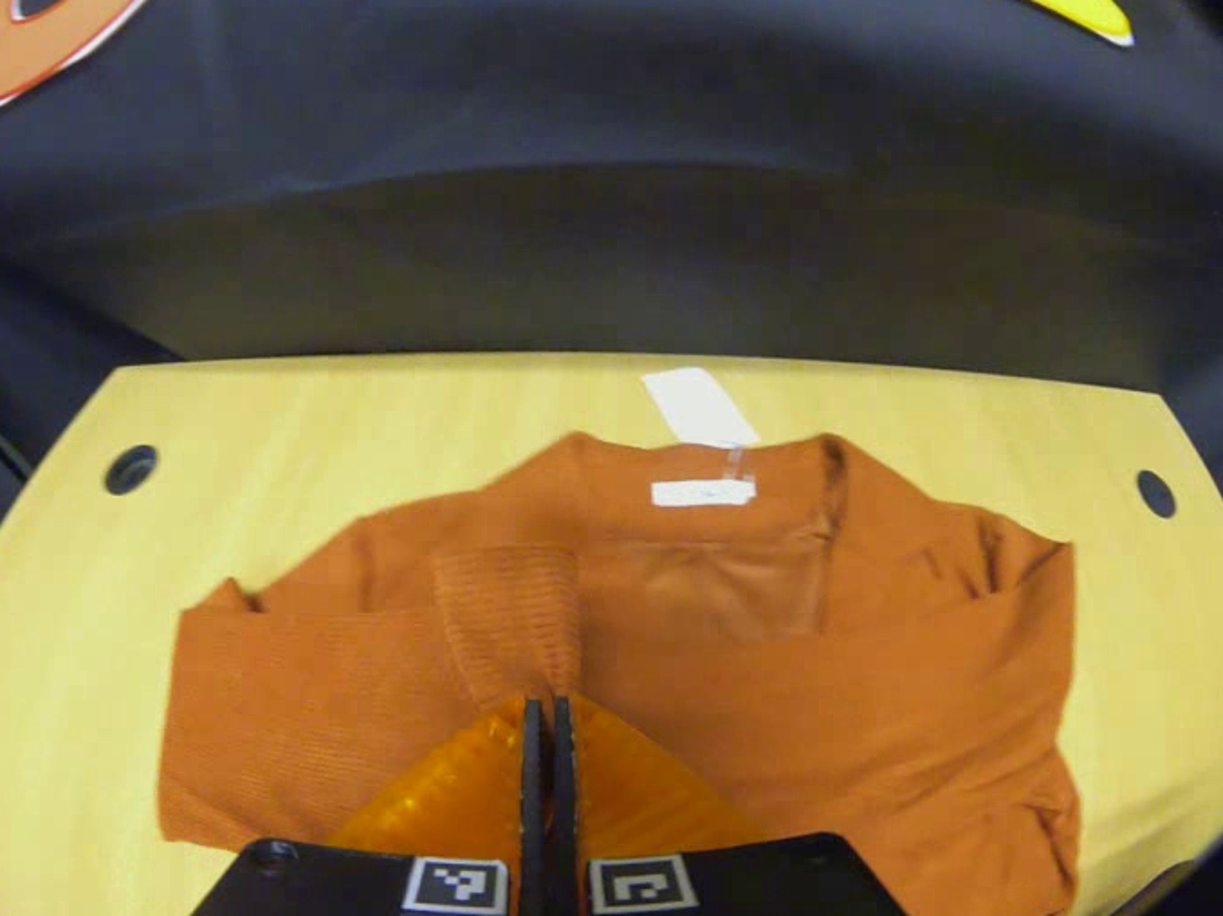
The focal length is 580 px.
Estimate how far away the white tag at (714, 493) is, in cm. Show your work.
Physical size ≈ 5.8 cm
Edges: (652, 493), (754, 493)
Size in pixels = 754 - 652 = 102 px
Distance = focal length × physical size / size in pixels = 580 × 5.8 / 102 = 33.0 cm
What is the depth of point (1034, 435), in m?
0.328
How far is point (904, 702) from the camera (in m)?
0.204
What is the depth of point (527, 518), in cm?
30.8
